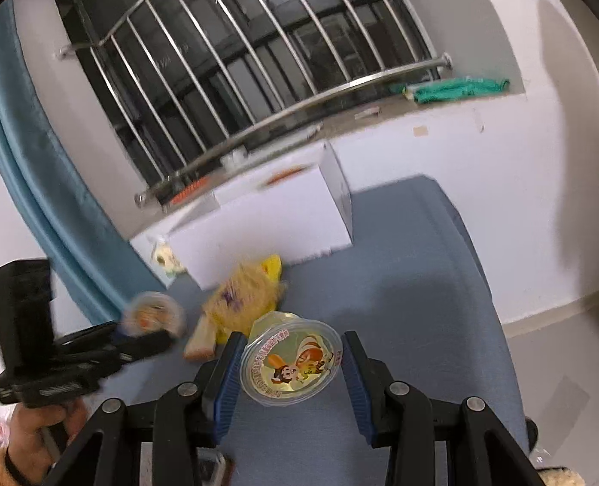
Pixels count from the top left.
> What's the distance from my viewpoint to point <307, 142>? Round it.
54 cm
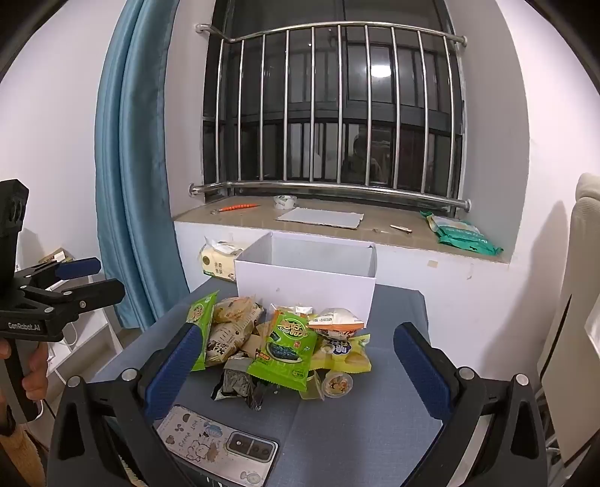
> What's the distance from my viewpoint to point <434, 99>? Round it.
73 cm
